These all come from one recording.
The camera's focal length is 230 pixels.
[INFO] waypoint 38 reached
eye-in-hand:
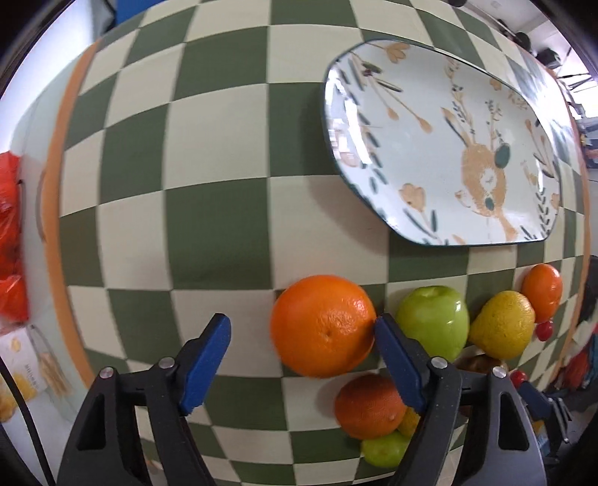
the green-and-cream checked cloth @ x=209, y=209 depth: 19.2 centimetres
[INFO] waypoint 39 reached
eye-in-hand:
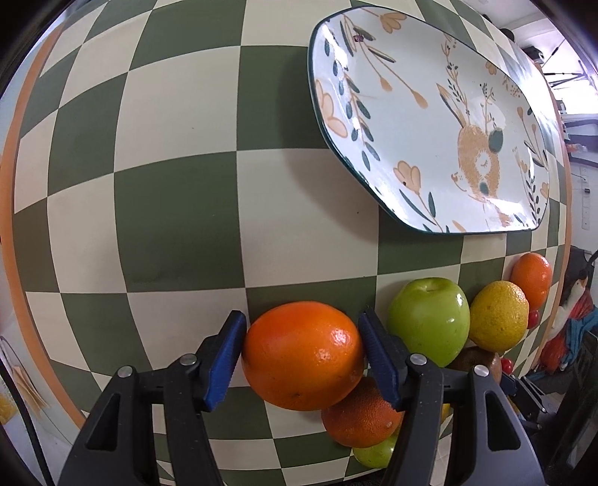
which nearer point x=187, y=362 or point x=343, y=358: point x=187, y=362
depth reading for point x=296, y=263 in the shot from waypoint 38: 20.4 centimetres
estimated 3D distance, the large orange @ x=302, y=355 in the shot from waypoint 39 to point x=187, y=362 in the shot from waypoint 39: 4.7 centimetres
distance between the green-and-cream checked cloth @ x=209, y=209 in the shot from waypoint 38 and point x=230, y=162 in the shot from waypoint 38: 4.7 centimetres
